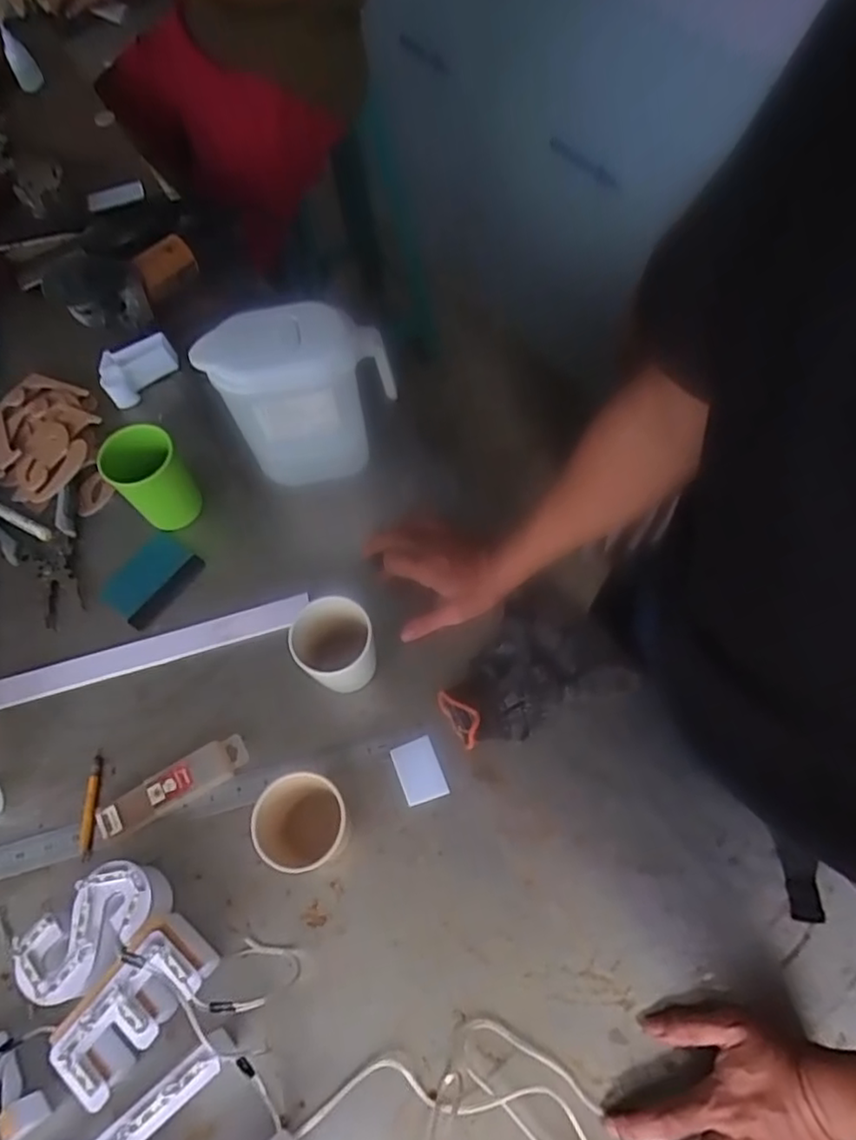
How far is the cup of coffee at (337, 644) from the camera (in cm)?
60.6
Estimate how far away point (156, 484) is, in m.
0.647
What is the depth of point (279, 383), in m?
0.642
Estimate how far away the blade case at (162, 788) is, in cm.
59.3
